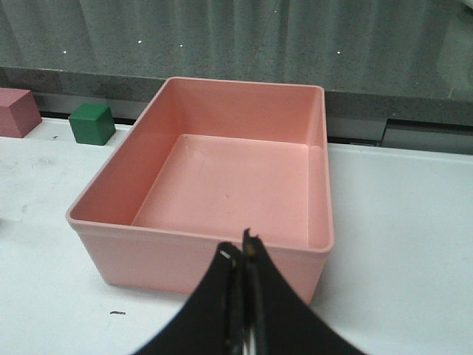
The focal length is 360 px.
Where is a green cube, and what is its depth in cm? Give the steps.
Location: (91, 121)
Edges: (86, 103), (98, 144)
Apparent size = sqrt((98 - 86)^2 + (144 - 103)^2) = 43 px
True size: about 7.2 cm
Distance = focal length * true size / apparent size = 360 * 7.2 / 43 = 60.3 cm
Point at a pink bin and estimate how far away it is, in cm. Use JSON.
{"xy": [220, 158], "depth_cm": 56.5}
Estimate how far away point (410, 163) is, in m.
0.559
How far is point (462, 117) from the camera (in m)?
0.533
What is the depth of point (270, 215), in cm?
46.9
